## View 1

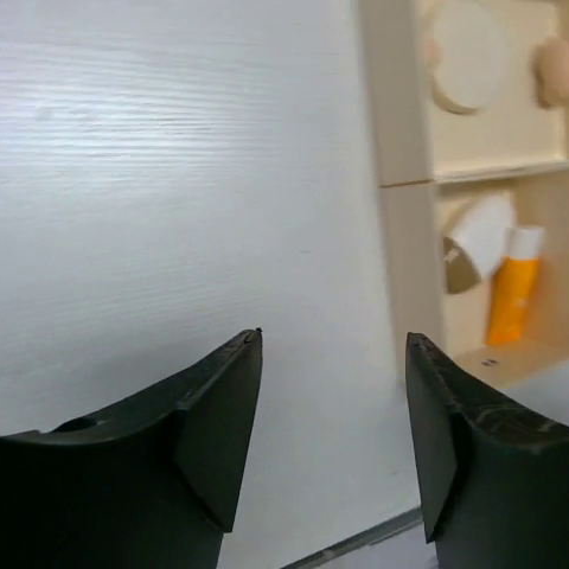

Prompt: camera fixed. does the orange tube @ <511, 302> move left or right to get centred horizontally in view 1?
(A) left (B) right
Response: A

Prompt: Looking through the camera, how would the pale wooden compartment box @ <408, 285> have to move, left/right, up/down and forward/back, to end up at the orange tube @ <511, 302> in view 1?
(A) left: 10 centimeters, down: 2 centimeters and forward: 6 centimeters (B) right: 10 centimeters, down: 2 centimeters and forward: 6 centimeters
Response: B

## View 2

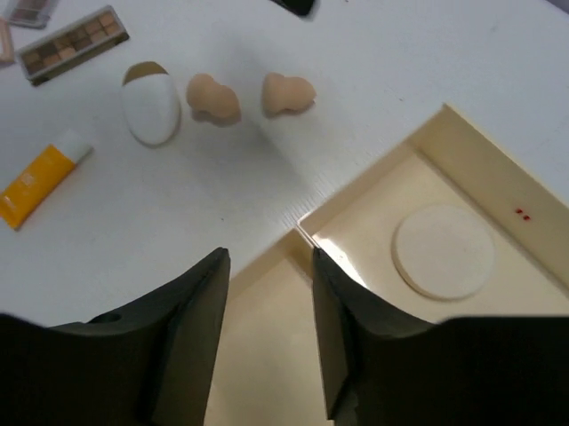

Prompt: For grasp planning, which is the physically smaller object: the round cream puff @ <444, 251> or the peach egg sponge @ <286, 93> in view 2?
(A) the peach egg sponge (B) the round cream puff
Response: A

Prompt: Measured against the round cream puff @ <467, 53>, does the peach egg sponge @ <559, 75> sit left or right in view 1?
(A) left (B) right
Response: B

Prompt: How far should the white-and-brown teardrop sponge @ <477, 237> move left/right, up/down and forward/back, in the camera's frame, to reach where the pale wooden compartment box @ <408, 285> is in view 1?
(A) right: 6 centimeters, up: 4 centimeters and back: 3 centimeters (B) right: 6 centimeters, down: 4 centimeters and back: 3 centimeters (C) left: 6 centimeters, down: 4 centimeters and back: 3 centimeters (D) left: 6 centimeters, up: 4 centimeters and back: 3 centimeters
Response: C

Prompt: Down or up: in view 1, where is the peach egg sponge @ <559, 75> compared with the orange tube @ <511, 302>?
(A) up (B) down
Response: A

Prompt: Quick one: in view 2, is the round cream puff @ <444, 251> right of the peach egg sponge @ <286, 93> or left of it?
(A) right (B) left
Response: A

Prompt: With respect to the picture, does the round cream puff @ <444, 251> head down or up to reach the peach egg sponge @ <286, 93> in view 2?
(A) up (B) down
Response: A

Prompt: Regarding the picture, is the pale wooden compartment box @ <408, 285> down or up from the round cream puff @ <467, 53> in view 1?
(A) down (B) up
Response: A

